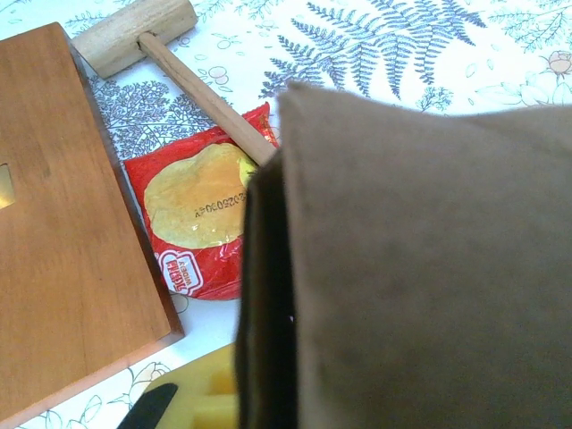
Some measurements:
| claw tip to the red packet at pixel column 201, row 209 distance (metres) | 0.08 |
| the small mallet at pixel column 134, row 36 depth along approach from fingertips (metres) | 0.16 |
| horizontal and vertical TCP correction for the small mallet at pixel column 134, row 36 (metres; use signs: + is right and up) | (-0.09, +0.08) |
